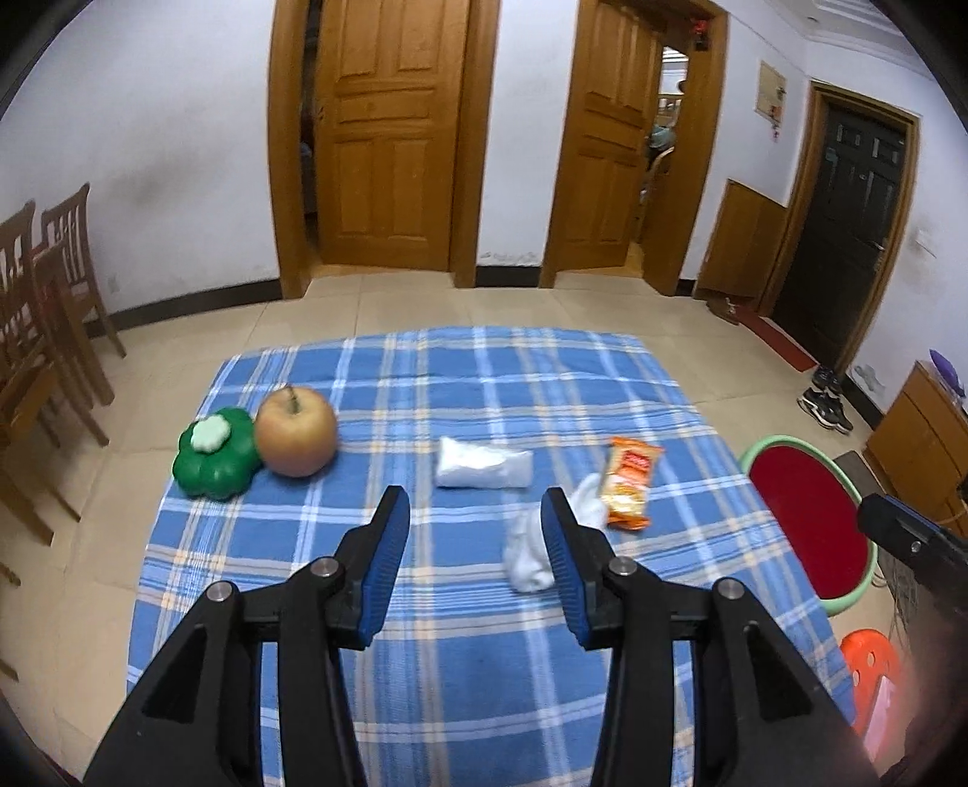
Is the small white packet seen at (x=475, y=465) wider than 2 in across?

No

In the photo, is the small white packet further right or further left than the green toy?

right

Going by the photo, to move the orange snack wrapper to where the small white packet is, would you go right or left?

left

